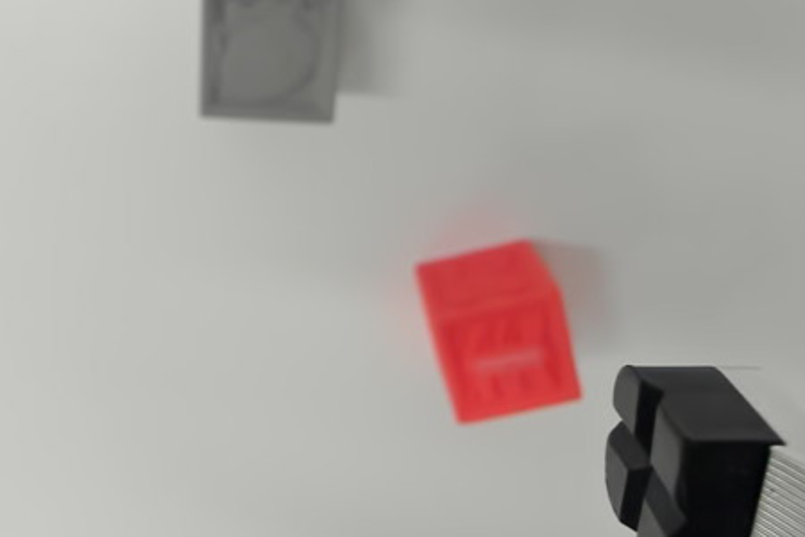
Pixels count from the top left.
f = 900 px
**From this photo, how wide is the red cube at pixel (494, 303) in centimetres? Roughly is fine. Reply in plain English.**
A gripper closing on the red cube at pixel (494, 303) needs an opening of about 5 centimeters.

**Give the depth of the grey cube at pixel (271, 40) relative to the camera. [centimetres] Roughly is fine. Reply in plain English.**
In this image, the depth of the grey cube at pixel (271, 40) is roughly 35 centimeters.

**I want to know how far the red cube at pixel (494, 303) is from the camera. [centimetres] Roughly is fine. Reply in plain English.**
From where the picture was taken, the red cube at pixel (494, 303) is about 38 centimeters away.

